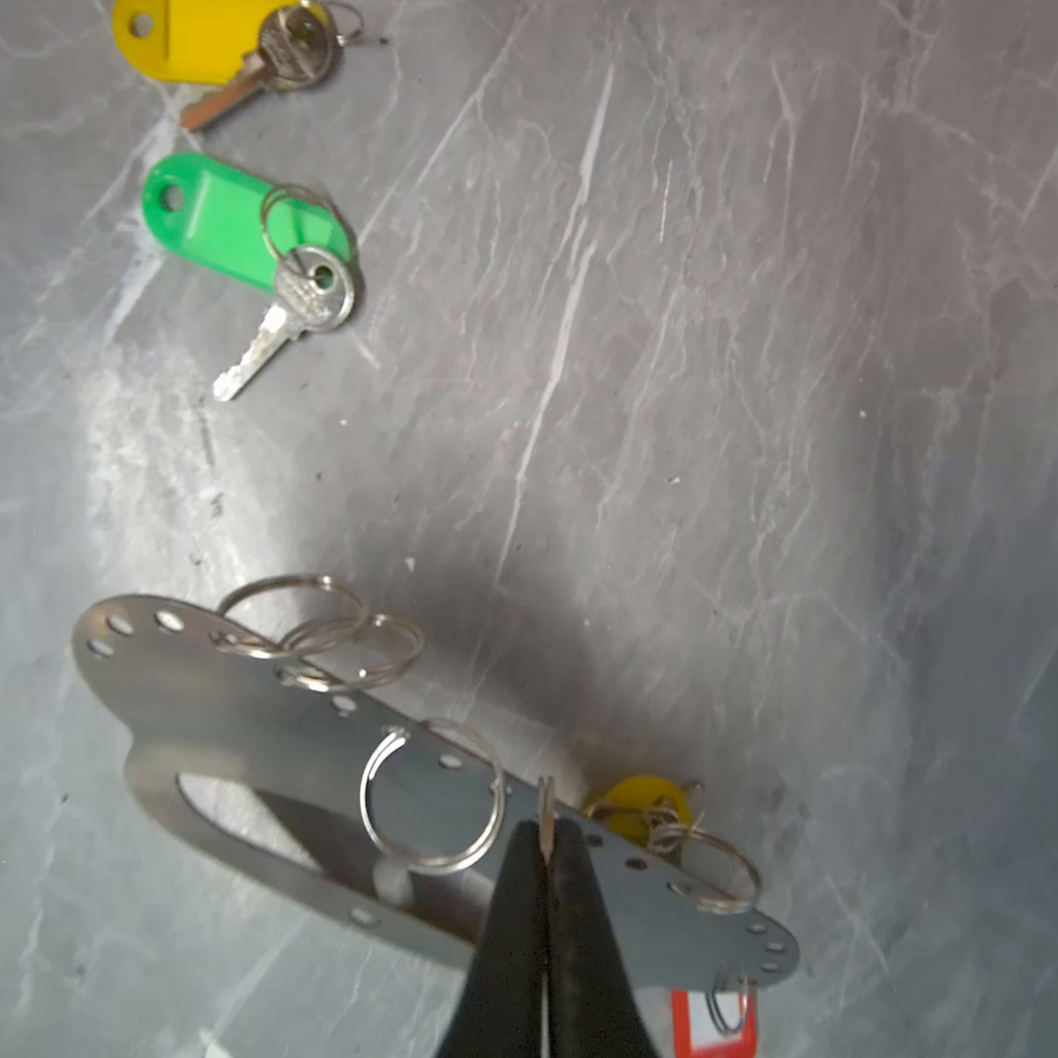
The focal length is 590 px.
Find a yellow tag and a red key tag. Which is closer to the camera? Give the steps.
Yellow tag: at (180, 38), depth ≈ 13.8 cm
Red key tag: at (691, 1023), depth ≈ 15.9 cm
Compare the depths: 13.8 < 15.9
Closer to the camera: yellow tag
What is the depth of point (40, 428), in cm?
14.1
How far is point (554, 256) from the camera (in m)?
0.148
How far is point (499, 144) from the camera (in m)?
0.146
